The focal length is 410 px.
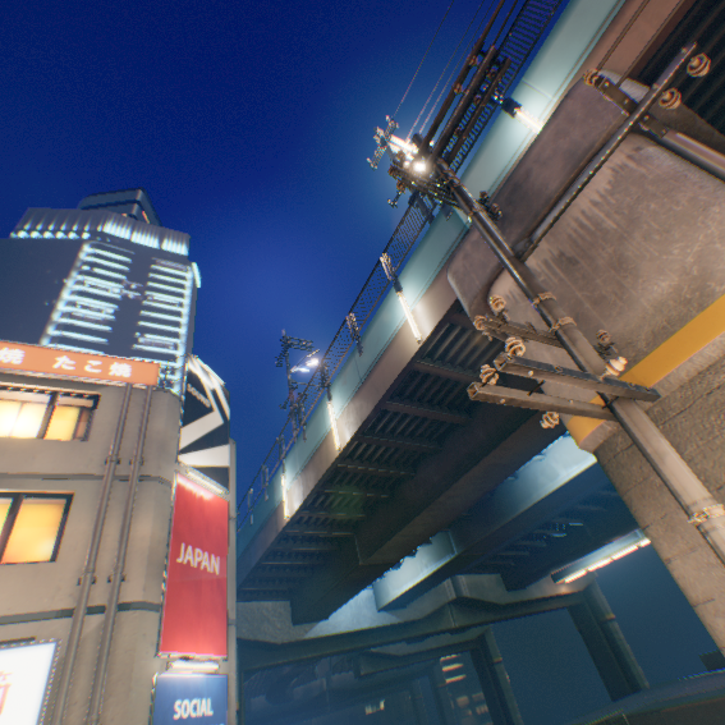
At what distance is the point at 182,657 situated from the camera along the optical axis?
1006 centimetres

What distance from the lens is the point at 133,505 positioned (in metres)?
10.1

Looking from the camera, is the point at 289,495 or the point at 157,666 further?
the point at 289,495

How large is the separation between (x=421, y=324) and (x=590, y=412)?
724 centimetres

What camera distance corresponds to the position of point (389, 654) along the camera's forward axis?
38508 millimetres

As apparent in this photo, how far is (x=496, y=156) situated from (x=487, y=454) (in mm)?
8179

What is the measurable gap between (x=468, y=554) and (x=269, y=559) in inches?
385

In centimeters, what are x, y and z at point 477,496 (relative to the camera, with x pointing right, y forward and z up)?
(423, 1481, -489)

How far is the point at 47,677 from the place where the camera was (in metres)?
7.74

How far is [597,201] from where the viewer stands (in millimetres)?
5640

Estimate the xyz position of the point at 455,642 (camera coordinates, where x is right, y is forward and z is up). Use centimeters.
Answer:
(971, 4205, -2873)

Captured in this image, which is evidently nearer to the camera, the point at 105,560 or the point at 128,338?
the point at 105,560

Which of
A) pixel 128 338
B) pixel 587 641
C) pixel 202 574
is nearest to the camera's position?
pixel 202 574

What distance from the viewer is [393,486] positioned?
644 inches

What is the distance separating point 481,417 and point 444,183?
845 centimetres

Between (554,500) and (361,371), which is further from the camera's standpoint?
(554,500)

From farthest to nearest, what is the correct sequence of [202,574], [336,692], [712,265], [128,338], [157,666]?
[336,692] > [128,338] > [202,574] > [157,666] > [712,265]

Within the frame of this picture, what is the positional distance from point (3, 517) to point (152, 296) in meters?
49.9

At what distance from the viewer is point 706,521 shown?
2654 millimetres

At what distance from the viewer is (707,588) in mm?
3981

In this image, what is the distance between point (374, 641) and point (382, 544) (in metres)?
13.4

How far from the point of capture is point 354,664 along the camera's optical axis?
1523 inches

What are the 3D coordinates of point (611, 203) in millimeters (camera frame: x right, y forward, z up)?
(3436, 5447, 2178)
